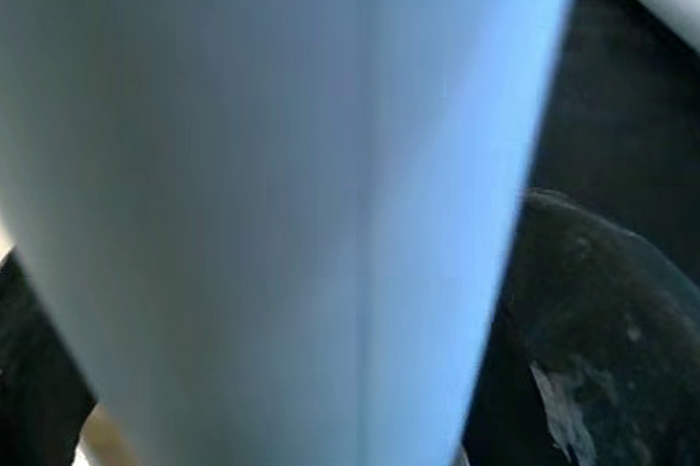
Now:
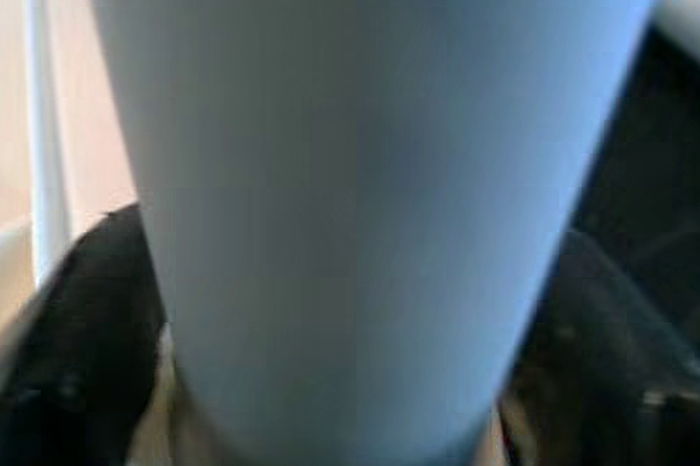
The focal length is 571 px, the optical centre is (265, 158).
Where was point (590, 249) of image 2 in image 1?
on the gripper
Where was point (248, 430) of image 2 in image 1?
out of view
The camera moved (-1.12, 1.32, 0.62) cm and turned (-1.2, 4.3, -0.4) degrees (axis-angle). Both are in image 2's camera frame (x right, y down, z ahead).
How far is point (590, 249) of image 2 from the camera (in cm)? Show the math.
Match in image 1: it moves with the camera, so can't triangulate
Depth by eye ≈ 7.0 cm
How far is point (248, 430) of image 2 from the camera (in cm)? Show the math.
Match in image 1: out of view, so can't triangulate
Depth by eye ≈ 5.9 cm
